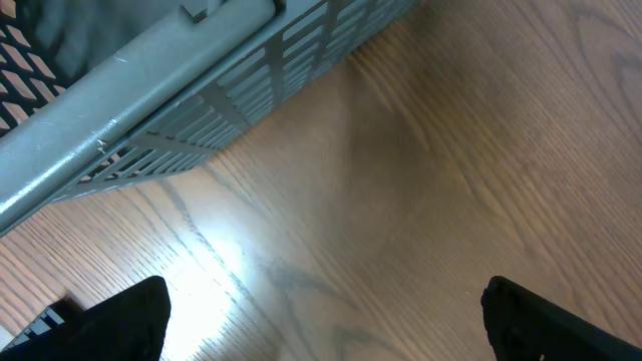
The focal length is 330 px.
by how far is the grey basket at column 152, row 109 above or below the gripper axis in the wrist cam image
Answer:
up by 0.052 m
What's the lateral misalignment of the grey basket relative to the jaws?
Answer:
left by 0.042 m
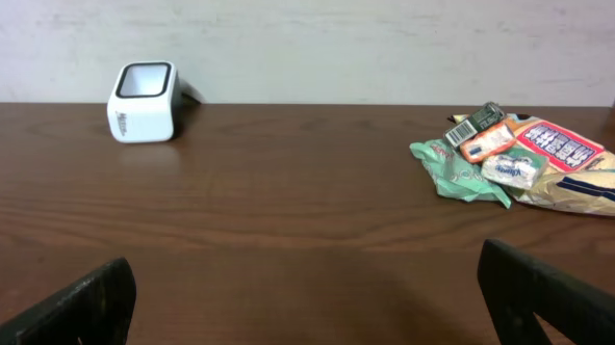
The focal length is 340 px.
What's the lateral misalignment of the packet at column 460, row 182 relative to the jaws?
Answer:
right by 0.177 m
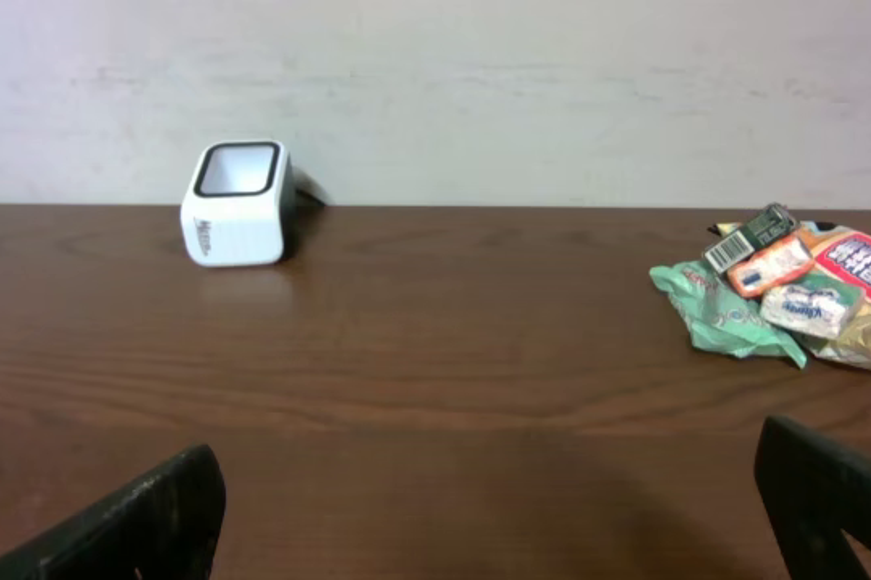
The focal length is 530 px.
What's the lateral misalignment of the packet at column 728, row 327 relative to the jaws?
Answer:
right by 0.177 m
